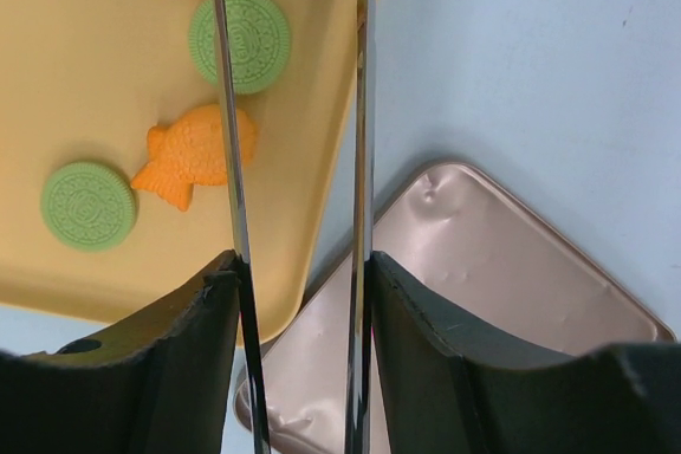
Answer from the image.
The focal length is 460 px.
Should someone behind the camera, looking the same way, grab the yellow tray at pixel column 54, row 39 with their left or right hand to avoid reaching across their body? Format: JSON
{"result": "left"}
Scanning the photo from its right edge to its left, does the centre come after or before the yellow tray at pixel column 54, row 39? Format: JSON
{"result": "before"}
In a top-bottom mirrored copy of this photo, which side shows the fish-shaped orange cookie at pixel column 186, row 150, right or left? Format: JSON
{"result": "left"}
